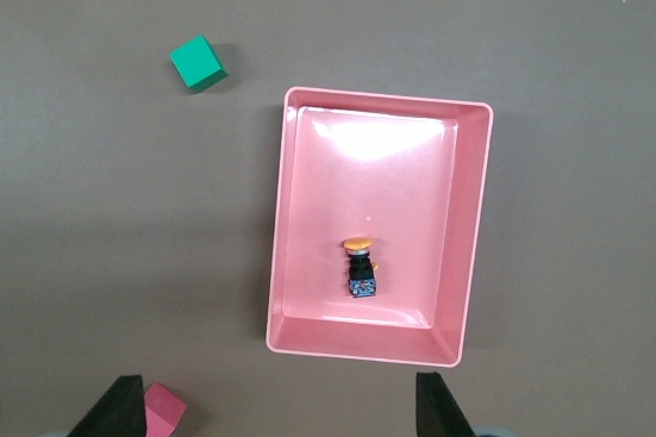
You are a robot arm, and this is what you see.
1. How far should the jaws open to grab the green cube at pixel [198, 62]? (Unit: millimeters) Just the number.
53
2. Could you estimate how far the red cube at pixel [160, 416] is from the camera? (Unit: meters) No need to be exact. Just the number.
0.63
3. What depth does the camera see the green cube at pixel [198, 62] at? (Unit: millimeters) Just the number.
576
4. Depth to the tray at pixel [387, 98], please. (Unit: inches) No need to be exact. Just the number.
21
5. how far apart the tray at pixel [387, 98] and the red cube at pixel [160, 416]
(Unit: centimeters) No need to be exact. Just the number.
52
